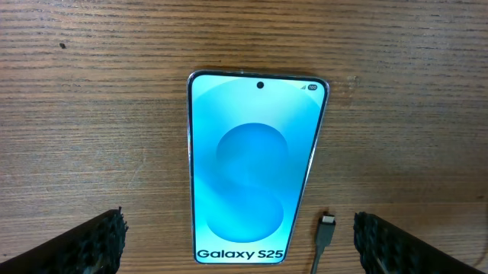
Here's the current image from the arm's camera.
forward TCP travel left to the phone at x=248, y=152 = 0.05 m
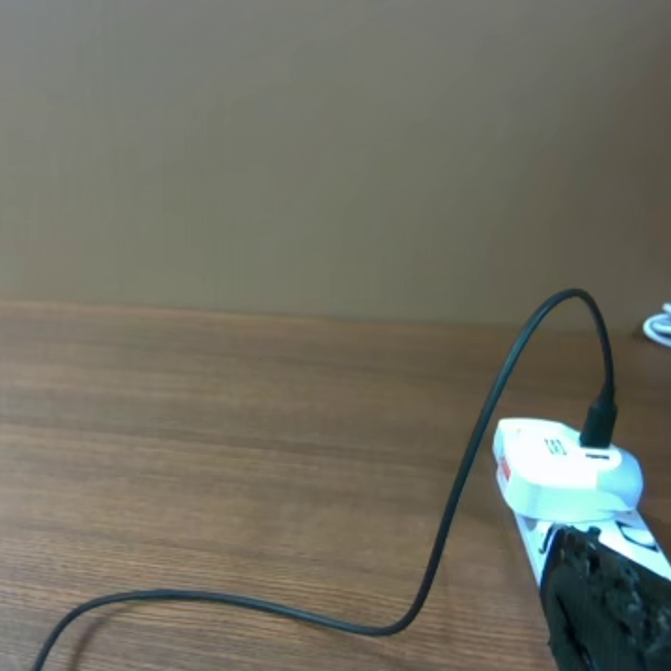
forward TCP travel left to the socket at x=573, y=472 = 0.20 m
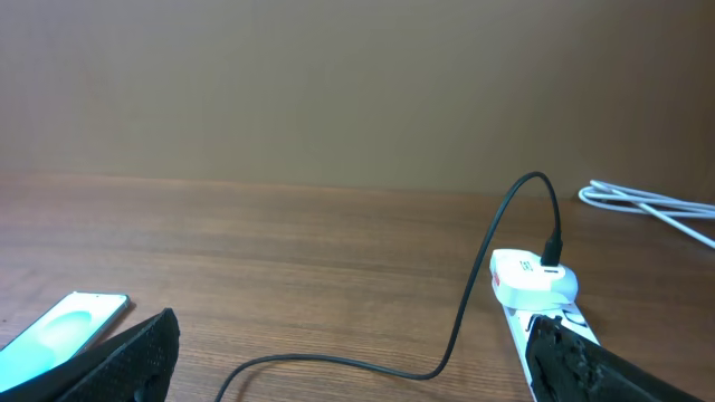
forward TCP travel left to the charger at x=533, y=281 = 0.20 m
